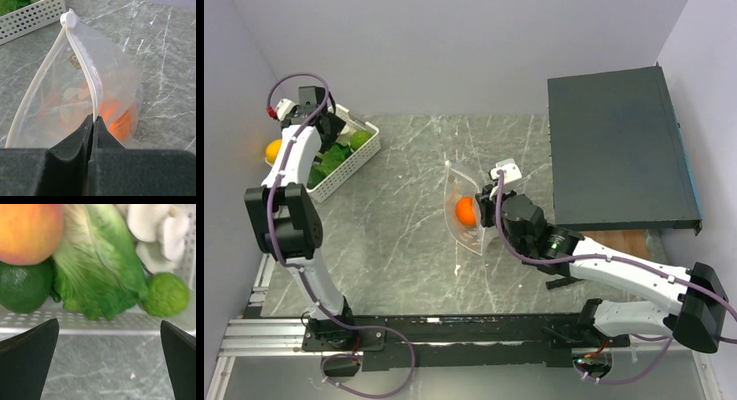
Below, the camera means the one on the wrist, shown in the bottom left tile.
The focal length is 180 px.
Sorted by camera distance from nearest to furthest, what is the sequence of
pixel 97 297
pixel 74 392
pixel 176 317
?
pixel 97 297 → pixel 176 317 → pixel 74 392

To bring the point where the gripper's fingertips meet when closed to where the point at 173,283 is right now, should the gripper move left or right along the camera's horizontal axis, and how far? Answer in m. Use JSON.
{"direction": "right", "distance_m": 0.098}

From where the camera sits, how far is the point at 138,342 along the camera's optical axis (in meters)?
0.326

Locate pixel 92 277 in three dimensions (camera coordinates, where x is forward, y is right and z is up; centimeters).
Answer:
(20.2, -0.6, 2.7)

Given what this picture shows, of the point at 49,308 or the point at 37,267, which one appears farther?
the point at 49,308

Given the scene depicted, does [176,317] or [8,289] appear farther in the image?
[176,317]

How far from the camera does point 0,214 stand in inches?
4.75

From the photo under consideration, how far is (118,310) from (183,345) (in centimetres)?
12.9

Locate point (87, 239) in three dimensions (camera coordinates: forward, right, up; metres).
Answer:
(0.187, -0.010, 0.066)

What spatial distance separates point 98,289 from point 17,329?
9.7 centimetres

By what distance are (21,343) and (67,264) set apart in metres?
0.122

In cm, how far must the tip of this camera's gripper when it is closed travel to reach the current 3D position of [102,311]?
7.4

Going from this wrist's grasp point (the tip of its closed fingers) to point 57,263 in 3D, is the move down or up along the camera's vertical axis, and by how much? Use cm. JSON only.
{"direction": "up", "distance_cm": 6.1}

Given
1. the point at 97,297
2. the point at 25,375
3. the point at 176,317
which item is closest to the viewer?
the point at 25,375

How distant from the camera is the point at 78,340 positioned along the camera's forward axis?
0.301m

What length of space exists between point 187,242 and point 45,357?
272mm

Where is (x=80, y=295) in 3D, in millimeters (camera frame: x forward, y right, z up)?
(220, -21, 8)

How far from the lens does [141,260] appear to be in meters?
0.279

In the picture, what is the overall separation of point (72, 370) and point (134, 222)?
254 mm

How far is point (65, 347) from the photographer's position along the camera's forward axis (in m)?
0.299

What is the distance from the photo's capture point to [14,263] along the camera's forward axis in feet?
0.492

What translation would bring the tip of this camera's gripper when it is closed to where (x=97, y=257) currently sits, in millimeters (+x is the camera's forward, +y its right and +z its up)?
(40, -10, 66)

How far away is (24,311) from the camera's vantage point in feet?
0.691

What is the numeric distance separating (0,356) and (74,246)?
5.55 inches

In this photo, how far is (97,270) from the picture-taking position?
7.65 inches

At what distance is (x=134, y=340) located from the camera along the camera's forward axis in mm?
324
